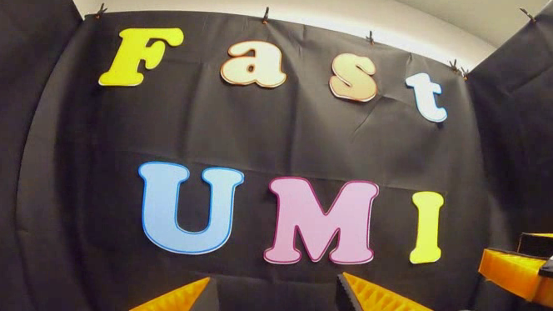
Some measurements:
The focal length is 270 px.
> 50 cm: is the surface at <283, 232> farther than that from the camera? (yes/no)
yes
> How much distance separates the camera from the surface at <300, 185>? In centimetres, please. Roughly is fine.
84 cm
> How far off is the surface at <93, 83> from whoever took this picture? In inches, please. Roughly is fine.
32 in
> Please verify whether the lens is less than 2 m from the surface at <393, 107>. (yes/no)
yes
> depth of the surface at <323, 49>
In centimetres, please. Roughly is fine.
105 cm
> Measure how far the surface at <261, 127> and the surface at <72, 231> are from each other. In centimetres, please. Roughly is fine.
77 cm
